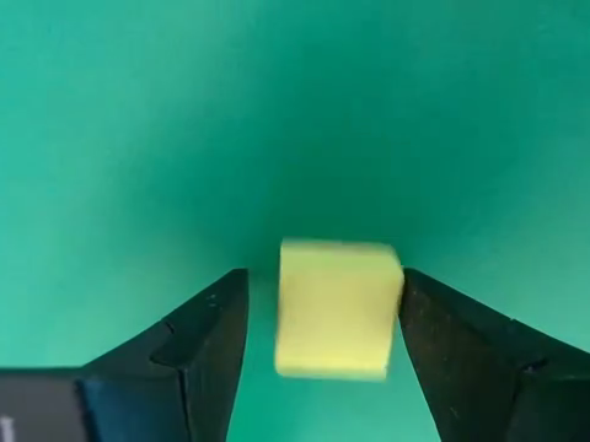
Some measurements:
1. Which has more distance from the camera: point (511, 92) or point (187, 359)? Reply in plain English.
Farther: point (511, 92)
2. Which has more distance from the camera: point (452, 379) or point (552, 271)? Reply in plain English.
Farther: point (552, 271)
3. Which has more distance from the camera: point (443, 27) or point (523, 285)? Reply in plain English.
Farther: point (523, 285)
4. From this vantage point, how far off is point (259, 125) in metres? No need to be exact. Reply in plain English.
I'd estimate 0.10 m.
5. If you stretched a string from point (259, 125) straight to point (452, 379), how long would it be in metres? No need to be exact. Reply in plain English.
approx 0.07 m
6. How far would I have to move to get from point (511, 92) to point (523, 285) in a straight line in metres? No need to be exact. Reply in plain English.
I'd say 0.05 m.
